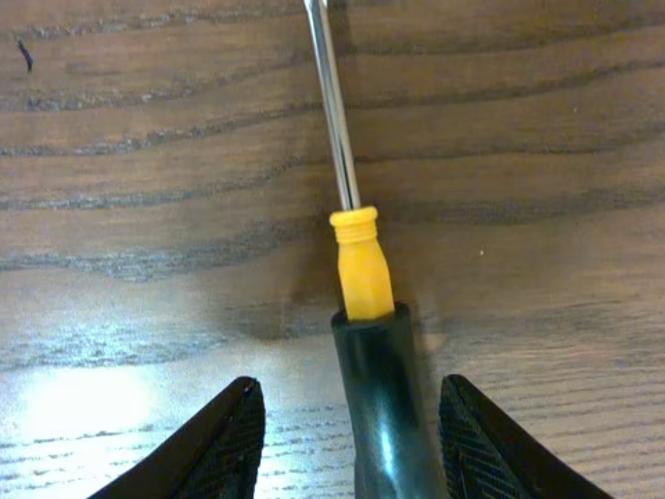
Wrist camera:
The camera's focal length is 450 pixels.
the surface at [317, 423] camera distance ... 11.6 cm
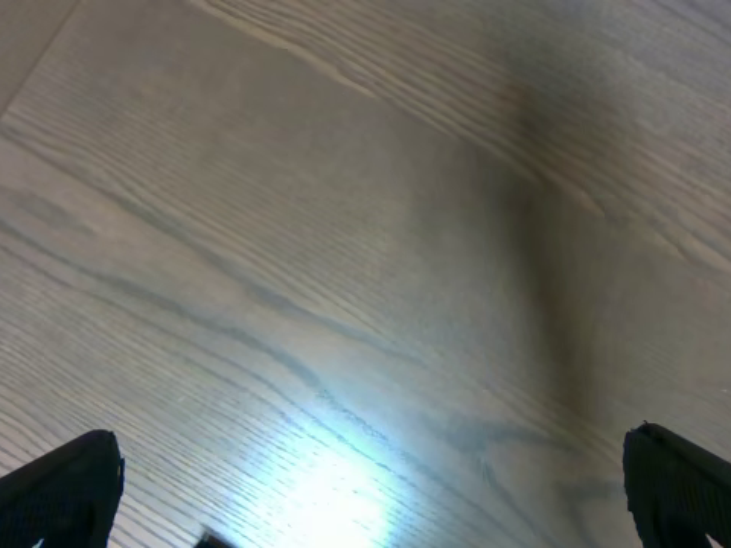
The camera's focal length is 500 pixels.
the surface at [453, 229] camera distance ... 42.4 cm
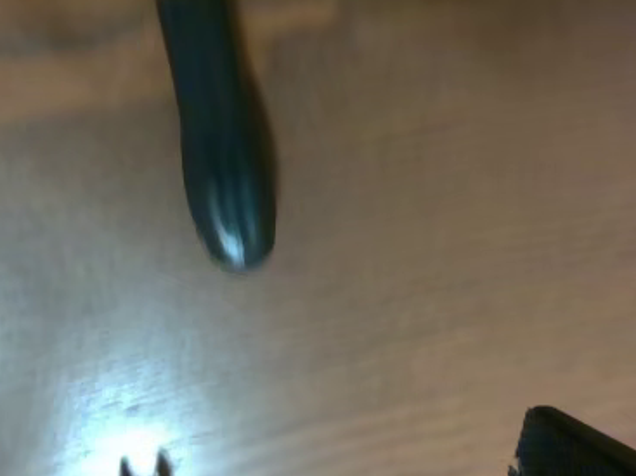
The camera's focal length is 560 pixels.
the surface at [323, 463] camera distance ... 20.0 cm
